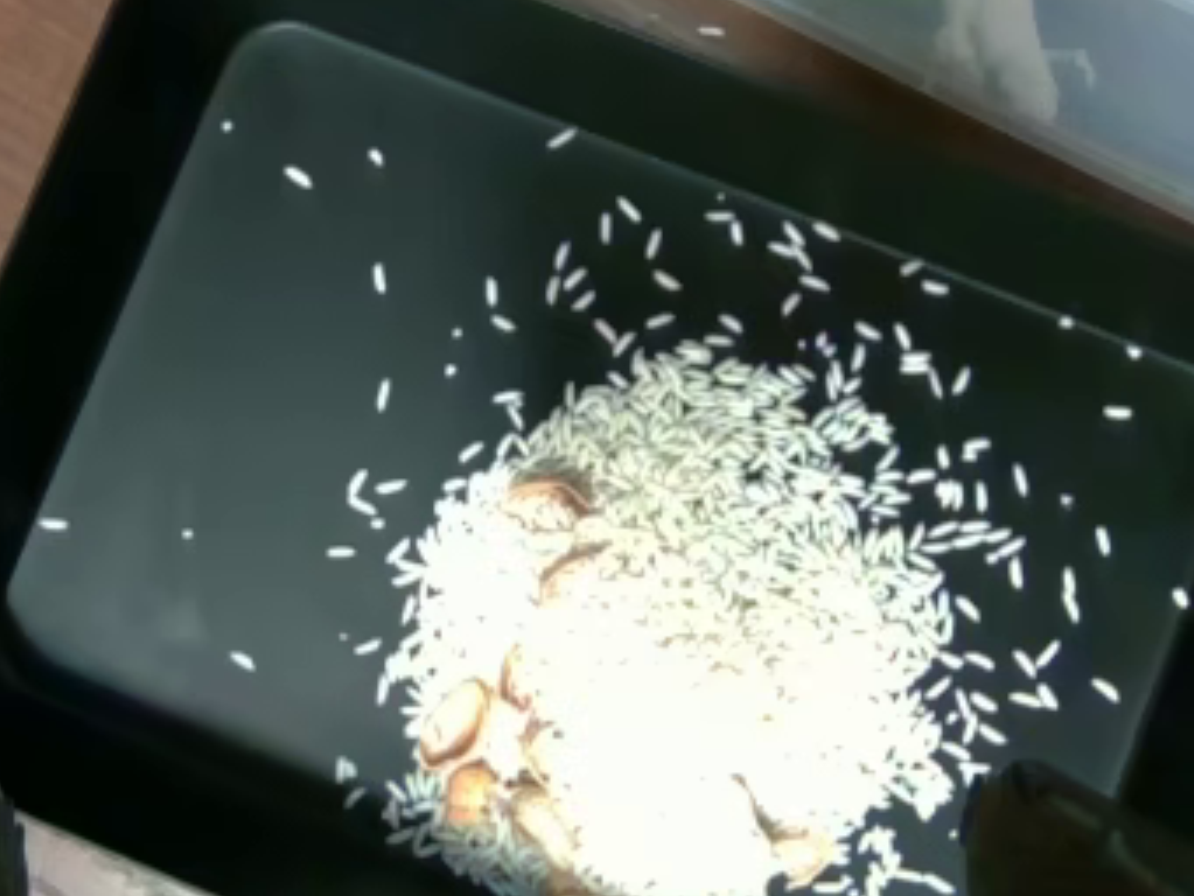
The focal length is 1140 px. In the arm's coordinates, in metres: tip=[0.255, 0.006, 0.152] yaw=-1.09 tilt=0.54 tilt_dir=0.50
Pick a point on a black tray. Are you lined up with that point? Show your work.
Black tray: pixel (43, 638)
Going straight down, the gripper lands at: (485, 639)
Error right in the image ≈ -0.102 m
Error up in the image ≈ -0.002 m
Image right, in the arm's axes = (cos(yaw), sin(yaw)) = (cos(-1.09), sin(-1.09)) = (0.462, -0.887)
Image up, in the arm's axes = (-sin(yaw), cos(yaw)) = (0.887, 0.462)
Move = error right × image right + error up × image up = -0.102 × (0.462, -0.887) + (-0.002) × (0.887, 0.462) = (-0.049, 0.090) m
Goal = tip + move = (0.255, 0.006) + (-0.049, 0.090) = (0.206, 0.096) m
Length of the move = √((-0.049)² + 0.090²) = 0.102 m
Lined up (within 0.02 m)? 0.102 ≥ 0.02, so no
